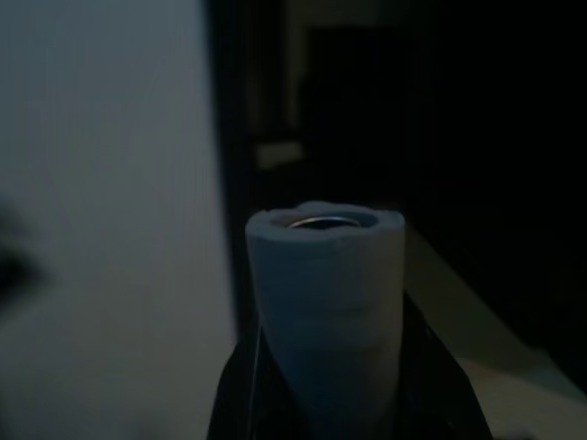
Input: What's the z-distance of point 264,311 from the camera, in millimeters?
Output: 72 mm
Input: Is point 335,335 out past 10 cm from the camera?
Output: no
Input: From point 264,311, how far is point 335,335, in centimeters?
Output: 1.5 cm
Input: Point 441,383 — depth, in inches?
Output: 2.6 in
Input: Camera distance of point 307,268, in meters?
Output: 0.065 m
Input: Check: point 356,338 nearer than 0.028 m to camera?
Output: no
